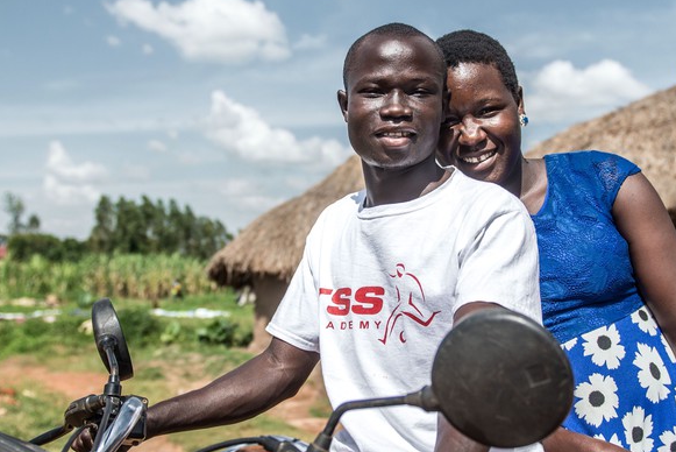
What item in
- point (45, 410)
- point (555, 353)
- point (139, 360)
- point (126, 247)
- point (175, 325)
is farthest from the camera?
point (126, 247)

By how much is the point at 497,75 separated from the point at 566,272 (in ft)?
1.87

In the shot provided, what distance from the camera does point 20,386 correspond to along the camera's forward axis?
42.4 ft

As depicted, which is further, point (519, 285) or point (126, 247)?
point (126, 247)

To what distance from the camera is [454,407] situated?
1128mm

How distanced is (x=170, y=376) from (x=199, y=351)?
2.15m

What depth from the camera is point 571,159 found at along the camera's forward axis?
7.75ft

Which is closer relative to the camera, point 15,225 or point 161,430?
point 161,430

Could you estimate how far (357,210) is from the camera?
77.8 inches

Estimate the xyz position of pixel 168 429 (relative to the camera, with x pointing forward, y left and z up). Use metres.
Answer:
(1.83, 0.35, -0.42)

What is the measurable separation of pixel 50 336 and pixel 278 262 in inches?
231

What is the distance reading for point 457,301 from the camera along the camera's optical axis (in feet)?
5.35

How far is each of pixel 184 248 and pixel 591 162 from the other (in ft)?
167

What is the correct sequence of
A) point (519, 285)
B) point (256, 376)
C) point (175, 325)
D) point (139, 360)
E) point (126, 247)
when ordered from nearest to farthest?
point (519, 285), point (256, 376), point (139, 360), point (175, 325), point (126, 247)

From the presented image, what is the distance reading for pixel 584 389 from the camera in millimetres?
2101

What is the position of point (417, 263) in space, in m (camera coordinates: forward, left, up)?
(1.73, -0.16, -0.07)

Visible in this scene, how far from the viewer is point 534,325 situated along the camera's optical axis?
3.58 feet

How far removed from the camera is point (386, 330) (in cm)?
175

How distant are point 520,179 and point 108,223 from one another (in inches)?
2000

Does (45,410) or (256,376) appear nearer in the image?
(256,376)

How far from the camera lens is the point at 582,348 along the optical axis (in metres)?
2.12

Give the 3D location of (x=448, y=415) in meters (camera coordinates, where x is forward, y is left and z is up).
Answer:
(1.13, -0.14, -0.24)

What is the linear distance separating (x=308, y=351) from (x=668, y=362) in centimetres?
88
